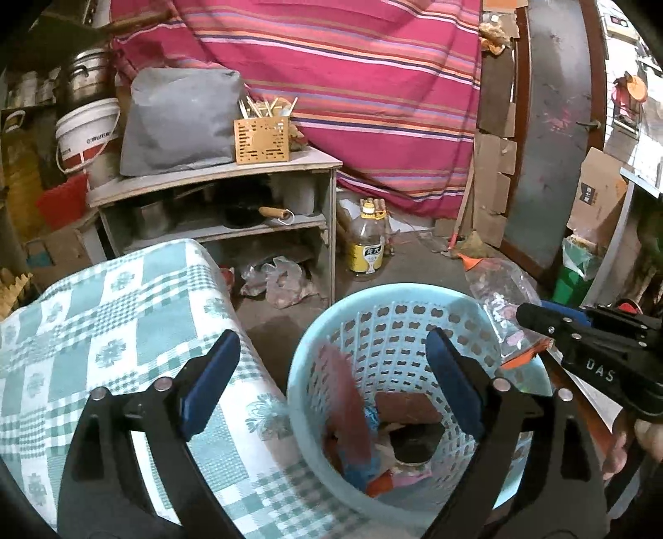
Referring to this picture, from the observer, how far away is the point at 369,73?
2.827ft

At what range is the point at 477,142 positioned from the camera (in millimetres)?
1246

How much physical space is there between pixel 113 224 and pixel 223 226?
38.7cm

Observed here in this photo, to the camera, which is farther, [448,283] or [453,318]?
[448,283]

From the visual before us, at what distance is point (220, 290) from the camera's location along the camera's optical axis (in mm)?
327

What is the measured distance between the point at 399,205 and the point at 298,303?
29.20 inches

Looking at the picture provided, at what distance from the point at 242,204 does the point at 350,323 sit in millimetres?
602

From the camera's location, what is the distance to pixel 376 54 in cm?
82.2

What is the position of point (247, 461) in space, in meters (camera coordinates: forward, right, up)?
(0.134, -0.059, -0.140)

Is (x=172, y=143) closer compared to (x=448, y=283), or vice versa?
(x=172, y=143)

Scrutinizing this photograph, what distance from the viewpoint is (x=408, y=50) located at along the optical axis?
832mm

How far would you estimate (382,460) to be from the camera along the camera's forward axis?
0.258m

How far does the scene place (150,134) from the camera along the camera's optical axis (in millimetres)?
565

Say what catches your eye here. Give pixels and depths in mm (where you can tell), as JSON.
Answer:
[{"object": "wrapper", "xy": [502, 299], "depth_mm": 159}, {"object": "striped curtain", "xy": [352, 83], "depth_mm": 866}, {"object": "green checked cloth", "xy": [104, 332]}, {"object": "light blue basket", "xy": [394, 299], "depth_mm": 285}, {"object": "oil bottle", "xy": [367, 245], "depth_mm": 1060}]

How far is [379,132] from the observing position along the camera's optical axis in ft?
3.337

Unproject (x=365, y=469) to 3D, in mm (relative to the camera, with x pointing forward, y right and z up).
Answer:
(229, 41, -244)

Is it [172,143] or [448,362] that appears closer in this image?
[448,362]

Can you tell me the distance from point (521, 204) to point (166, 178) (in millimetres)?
1718
